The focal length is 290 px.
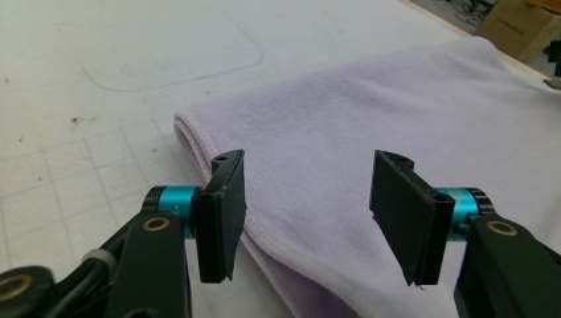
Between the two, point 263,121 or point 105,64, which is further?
point 105,64

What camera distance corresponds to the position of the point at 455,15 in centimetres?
270.0

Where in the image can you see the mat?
[320, 145]

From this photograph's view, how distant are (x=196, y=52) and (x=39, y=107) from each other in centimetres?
12.2

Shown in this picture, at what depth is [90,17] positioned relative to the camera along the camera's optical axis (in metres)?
0.249

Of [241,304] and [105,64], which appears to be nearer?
[241,304]

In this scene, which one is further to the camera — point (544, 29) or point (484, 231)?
point (544, 29)

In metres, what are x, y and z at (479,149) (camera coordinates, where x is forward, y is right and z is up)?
(0.245, 0.171, 0.009)

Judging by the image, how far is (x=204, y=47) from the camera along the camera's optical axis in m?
0.256

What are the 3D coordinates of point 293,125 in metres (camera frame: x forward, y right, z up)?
(0.199, 0.008, 0.023)

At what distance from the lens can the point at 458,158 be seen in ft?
0.749

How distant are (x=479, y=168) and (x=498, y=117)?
97 mm

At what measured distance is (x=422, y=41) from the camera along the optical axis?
0.379 metres

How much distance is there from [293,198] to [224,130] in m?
0.059

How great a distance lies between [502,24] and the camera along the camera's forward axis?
2202 millimetres

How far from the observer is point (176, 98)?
204 mm

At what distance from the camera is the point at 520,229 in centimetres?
6.6

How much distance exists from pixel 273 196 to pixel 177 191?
8.7 centimetres
